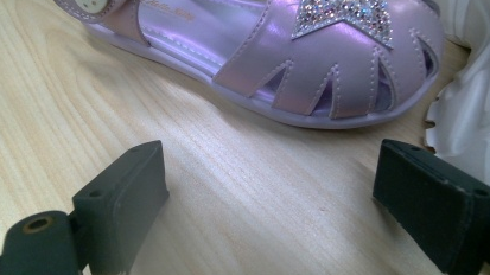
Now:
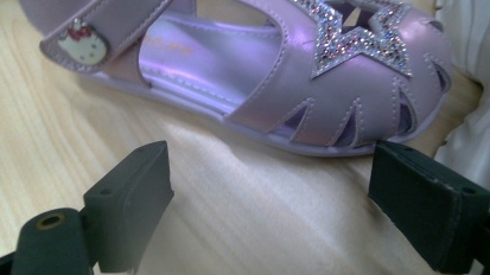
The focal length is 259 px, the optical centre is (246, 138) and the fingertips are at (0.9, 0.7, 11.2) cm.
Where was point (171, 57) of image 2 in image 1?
[173, 22]
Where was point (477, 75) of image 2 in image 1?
[465, 37]
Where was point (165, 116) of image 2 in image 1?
[163, 78]
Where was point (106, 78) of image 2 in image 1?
[111, 35]
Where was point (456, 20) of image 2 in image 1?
out of view
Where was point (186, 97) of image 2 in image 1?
[181, 58]
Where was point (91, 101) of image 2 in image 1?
[99, 59]
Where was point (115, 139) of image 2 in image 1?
[119, 101]
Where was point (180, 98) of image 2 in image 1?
[175, 59]
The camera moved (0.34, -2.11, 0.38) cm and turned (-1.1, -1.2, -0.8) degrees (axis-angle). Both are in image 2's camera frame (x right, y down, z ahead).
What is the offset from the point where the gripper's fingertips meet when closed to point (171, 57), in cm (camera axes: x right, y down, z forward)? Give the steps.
Same point in image 1: (173, 22)
Lens distortion: small
Without the rotation = (173, 22) rotated by (1.1, 1.2, 0.8) degrees = (180, 16)
Shift in y = 16 − 57 = -41 px
Pixels from centre = 16 − 138 = -122 px
Depth = (focal length × move down − pixels from centre × move ahead) ÷ shift = (259 × (-2.11) − (-122) × 0.38) ÷ (-41) = (-546.49 − (-46.36)) ÷ (-41) = -500.13 ÷ (-41) = 12.2 cm
Right of the camera = (x − centre x) × depth ÷ focal length = (171 − 246) × 12.2 ÷ 259 = -3.5 cm
Down from the camera = (y − centre y) × depth ÷ focal length = (57 − 138) × 12.2 ÷ 259 = -3.8 cm
From the fingertips = (right, down, depth) − fingertips = (-3.5, -3.8, 12.2) − (0.9, 0.7, 11.2) = (-4.4, -4.5, 1.0) cm
Is that point where the fingertips would close? no
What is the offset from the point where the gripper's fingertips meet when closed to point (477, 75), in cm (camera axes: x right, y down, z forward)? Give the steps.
Same point in image 1: (465, 37)
Lens distortion: small
Without the rotation = (465, 37) rotated by (1.1, 1.2, 0.8) degrees = (478, 33)
Shift in y = 33 − 75 = -42 px
Pixels from centre = 33 − 138 = -105 px
Depth = (focal length × move down − pixels from centre × move ahead) ÷ shift = (259 × (-2.11) − (-105) × 0.38) ÷ (-42) = (-546.49 − (-39.9)) ÷ (-42) = -506.59 ÷ (-42) = 12.1 cm
Right of the camera = (x − centre x) × depth ÷ focal length = (477 − 246) × 12.1 ÷ 259 = 10.8 cm
Down from the camera = (y − centre y) × depth ÷ focal length = (75 − 138) × 12.1 ÷ 259 = -2.9 cm
From the fingertips = (right, down, depth) − fingertips = (10.8, -2.9, 12.1) − (0.9, 0.7, 11.2) = (9.9, -3.6, 0.9) cm
Is that point where the fingertips would close? no
